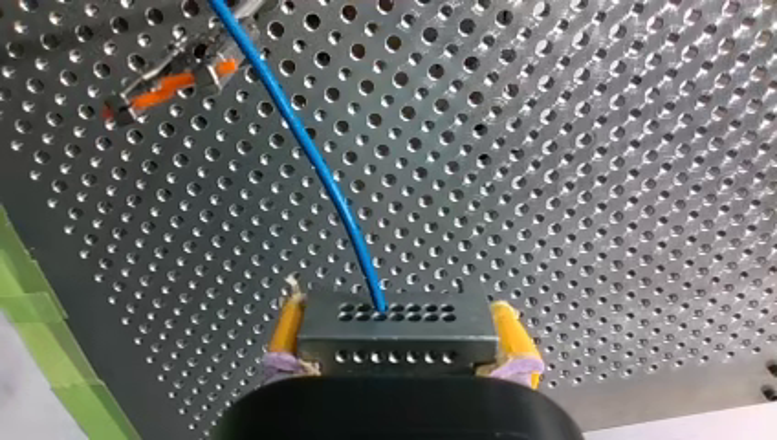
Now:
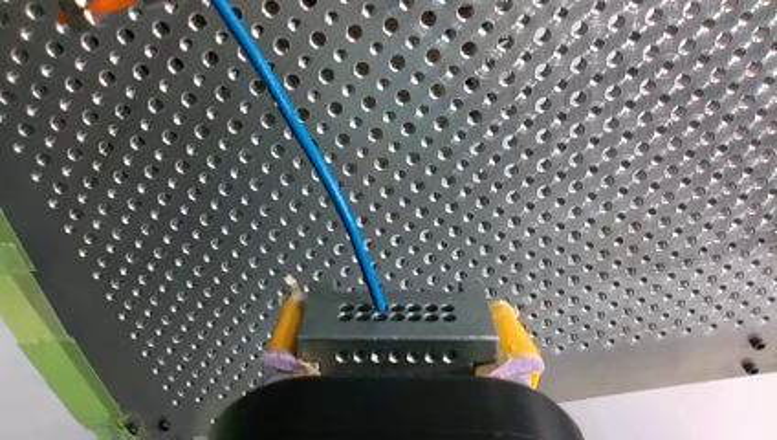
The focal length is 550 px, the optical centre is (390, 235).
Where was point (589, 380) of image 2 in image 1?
[608, 410]
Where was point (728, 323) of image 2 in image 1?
[745, 351]
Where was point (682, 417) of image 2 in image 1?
out of view
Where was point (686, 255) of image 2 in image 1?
[698, 286]
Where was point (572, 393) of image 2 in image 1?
[592, 423]
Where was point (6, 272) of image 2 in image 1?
[39, 319]
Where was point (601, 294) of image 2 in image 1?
[617, 325]
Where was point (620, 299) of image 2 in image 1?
[635, 330]
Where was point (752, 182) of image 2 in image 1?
[759, 213]
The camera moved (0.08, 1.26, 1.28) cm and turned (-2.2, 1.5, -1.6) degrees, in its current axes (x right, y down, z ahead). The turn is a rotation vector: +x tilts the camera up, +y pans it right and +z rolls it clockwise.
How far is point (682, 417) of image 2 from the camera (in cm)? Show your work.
Match in image 1: out of view, so can't triangulate
Depth by eye: about 50.4 cm
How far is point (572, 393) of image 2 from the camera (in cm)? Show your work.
Match in image 1: (592, 423)
Lens distortion: small
Without the rotation = (592, 423) rotated by (2.2, -1.5, 1.6) degrees = (569, 403)
Disparity in y = 403 - 393 = 10 px
Pixels from centre = 403 - 235 = 168 px
Depth = (focal length * move down - pixels from centre * move ahead) / disparity = (550 * 1.26 - 168 * 1.28) / 10 = (693 - 215.04) / 10 = 477.96 / 10 = 47.8 cm
